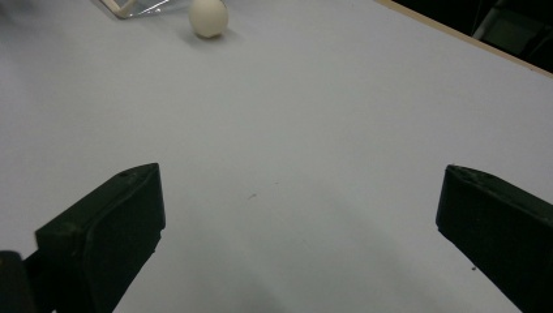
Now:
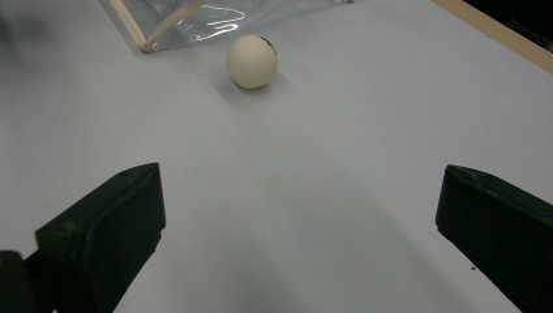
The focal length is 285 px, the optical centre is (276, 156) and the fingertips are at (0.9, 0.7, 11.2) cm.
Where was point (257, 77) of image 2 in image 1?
[213, 24]
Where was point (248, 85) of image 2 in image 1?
[207, 33]
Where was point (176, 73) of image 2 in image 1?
[148, 31]
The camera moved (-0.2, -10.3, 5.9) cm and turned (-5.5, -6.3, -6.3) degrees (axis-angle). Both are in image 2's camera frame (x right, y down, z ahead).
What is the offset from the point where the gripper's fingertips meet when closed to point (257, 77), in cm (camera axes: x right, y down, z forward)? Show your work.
In image 1: (213, 24)
Lens distortion: small
Without the rotation = (213, 24) rotated by (5.5, 6.3, 6.3) degrees = (260, -13)
Disparity in y = -13 - 77 = -90 px
Pixels from centre = -13 - 156 = -169 px
Depth = (focal length × move down - pixels from centre × move ahead) / disparity = (285 × (-10.3) - (-169) × 5.9) / (-90) = (-2935.5 - (-997.1)) / (-90) = -1938.4 / (-90) = 21.5 cm
Right of the camera = (x - centre x) × depth / focal length = (257 - 276) × 21.5 / 285 = -1.4 cm
Down from the camera = (y - centre y) × depth / focal length = (77 - 156) × 21.5 / 285 = -6.0 cm
Offset = (right, down, depth) - fingertips = (-1.4, -6.0, 21.5) - (0.9, 0.7, 11.2) = (-2.3, -6.7, 10.3) cm
Between the fingers? no
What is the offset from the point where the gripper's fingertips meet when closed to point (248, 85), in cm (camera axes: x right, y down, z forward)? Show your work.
In image 1: (207, 33)
Lens distortion: small
Without the rotation = (207, 33) rotated by (5.5, 6.3, 6.3) degrees = (253, -4)
Disparity in y = -4 - 85 = -89 px
Pixels from centre = -4 - 156 = -160 px
Depth = (focal length × move down - pixels from centre × move ahead) / disparity = (285 × (-10.3) - (-160) × 5.9) / (-89) = (-2935.5 - (-944)) / (-89) = -1991.5 / (-89) = 22.4 cm
Right of the camera = (x - centre x) × depth / focal length = (248 - 276) × 22.4 / 285 = -2.2 cm
Down from the camera = (y - centre y) × depth / focal length = (85 - 156) × 22.4 / 285 = -5.6 cm
Offset = (right, down, depth) - fingertips = (-2.2, -5.6, 22.4) - (0.9, 0.7, 11.2) = (-3.1, -6.3, 11.2) cm
Between the fingers? no
